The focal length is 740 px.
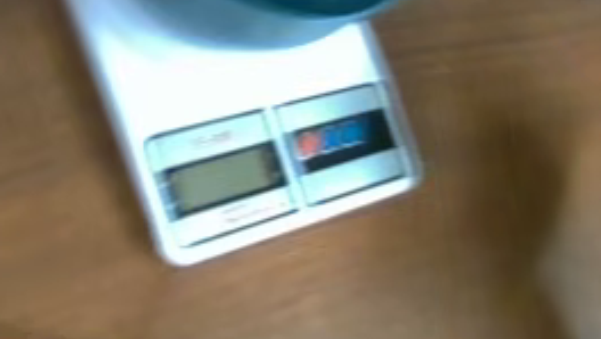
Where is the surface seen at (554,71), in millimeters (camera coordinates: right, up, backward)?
(177, 68, -520)

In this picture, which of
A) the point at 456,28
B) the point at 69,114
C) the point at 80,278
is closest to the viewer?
the point at 80,278

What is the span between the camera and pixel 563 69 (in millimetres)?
526

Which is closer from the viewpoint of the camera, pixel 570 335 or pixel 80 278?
pixel 80 278

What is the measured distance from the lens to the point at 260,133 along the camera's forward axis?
0.38m

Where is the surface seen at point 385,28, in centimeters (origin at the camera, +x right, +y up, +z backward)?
(5.3, 8.8, -46.5)

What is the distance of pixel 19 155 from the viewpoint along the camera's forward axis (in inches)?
13.34

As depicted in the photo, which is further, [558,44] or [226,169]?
[558,44]

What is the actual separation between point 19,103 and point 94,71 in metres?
0.04

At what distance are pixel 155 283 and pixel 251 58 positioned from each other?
0.12 metres

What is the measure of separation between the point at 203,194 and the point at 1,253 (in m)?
0.09

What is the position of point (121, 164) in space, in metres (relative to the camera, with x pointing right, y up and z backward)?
(-0.087, 0.002, -0.359)

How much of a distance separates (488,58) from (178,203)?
0.25 meters

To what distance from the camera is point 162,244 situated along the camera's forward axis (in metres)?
0.34

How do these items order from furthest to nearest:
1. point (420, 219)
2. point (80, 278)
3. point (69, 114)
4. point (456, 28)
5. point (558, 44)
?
point (558, 44) > point (456, 28) > point (420, 219) > point (69, 114) > point (80, 278)

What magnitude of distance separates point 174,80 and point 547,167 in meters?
0.26

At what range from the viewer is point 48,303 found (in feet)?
1.06

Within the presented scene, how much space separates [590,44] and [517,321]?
0.23 m

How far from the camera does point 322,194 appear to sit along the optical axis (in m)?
0.39

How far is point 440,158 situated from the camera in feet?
1.47

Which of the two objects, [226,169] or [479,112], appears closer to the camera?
[226,169]

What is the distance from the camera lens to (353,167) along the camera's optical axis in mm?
397

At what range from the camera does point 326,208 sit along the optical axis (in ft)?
1.26
